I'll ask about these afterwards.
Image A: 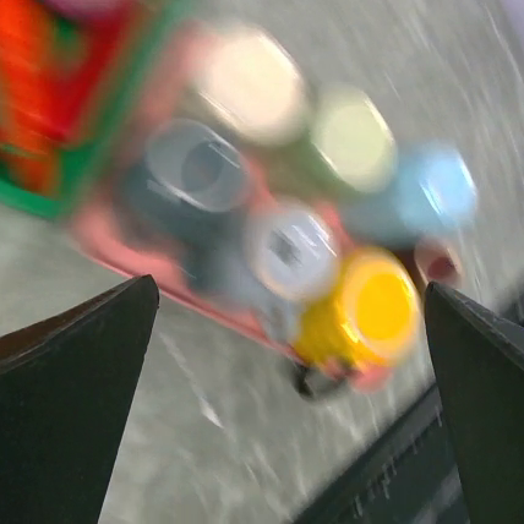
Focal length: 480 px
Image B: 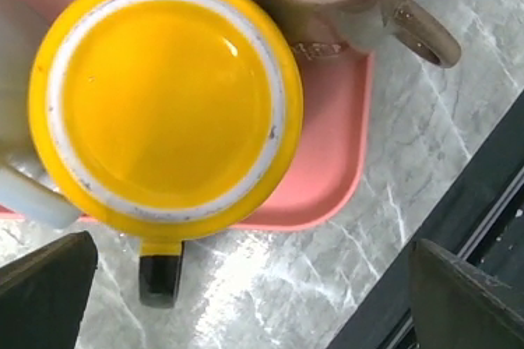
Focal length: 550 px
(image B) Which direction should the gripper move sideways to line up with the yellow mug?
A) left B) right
A) left
